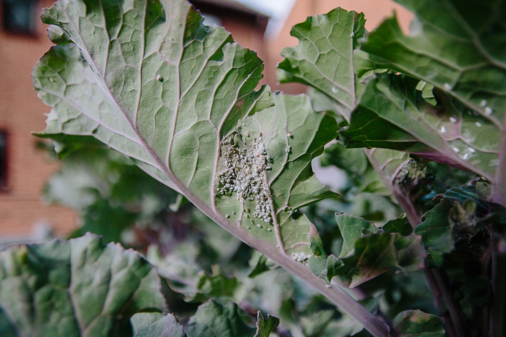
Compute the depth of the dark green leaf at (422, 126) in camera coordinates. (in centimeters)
~20.6 centimetres

